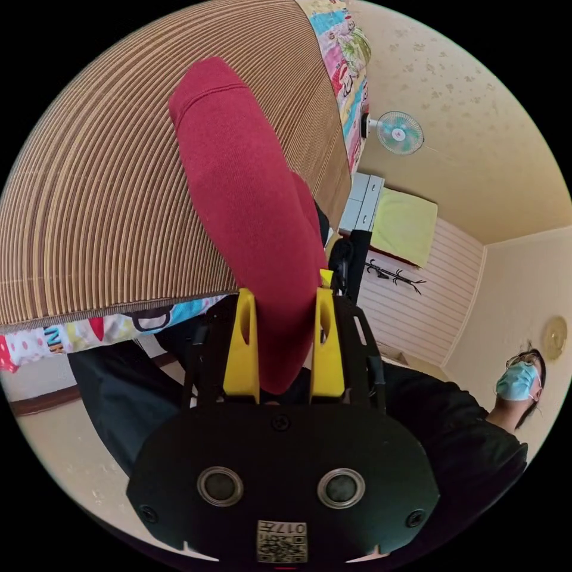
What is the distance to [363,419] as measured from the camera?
45 mm

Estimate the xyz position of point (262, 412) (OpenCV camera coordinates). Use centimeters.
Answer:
(-0.9, 4.1, 4.9)

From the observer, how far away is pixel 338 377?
0.07 metres

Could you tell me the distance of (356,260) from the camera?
0.60 m

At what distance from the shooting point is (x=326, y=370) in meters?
0.07

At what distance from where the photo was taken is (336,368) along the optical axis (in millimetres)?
70

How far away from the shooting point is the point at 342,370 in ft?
0.23

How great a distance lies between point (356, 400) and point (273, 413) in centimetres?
3.4

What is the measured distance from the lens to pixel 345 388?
0.06m

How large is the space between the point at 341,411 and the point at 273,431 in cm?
2.4

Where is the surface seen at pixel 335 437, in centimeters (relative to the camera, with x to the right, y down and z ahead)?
(1.5, 4.7, 4.1)

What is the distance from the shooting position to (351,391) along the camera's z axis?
2.38 inches

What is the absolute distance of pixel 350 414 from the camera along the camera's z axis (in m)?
0.05

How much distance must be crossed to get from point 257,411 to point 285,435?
1.3cm

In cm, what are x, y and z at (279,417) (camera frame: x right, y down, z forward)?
(-0.3, 4.3, 4.8)
